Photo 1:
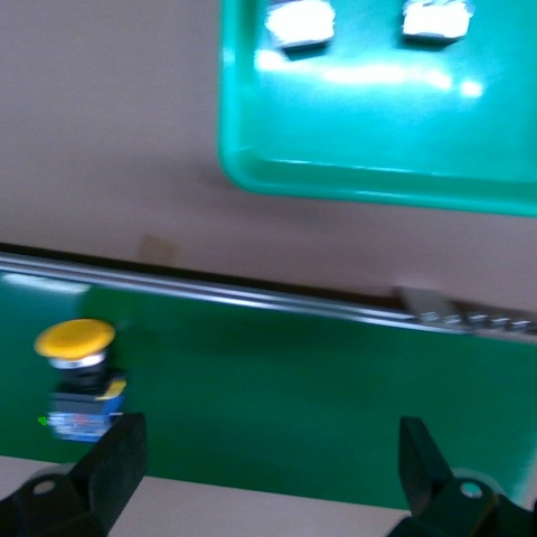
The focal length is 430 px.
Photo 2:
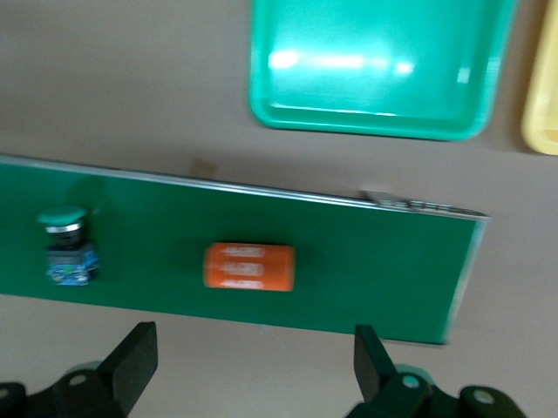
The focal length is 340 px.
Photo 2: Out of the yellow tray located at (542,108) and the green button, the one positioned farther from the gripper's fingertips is the yellow tray.
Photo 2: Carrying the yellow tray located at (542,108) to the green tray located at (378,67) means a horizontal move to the left in the frame.
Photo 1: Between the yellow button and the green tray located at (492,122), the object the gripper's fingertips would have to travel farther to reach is the green tray.
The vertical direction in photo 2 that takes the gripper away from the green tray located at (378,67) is down.
